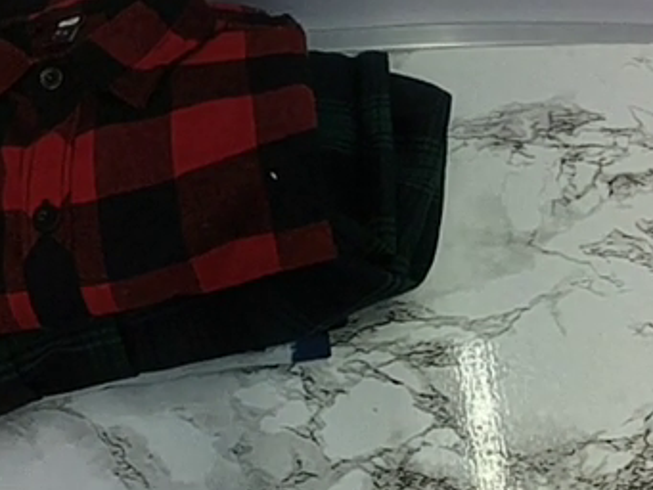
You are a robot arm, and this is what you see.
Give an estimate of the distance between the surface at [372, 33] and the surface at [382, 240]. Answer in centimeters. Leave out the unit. 19
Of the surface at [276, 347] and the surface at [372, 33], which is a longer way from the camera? surface at [372, 33]
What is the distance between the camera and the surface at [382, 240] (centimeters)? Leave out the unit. 32
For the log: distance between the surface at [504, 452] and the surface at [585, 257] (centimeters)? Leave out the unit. 12
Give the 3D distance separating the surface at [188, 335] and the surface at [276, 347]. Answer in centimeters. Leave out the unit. 5
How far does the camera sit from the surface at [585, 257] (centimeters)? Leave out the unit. 35
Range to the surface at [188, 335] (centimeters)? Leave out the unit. 30
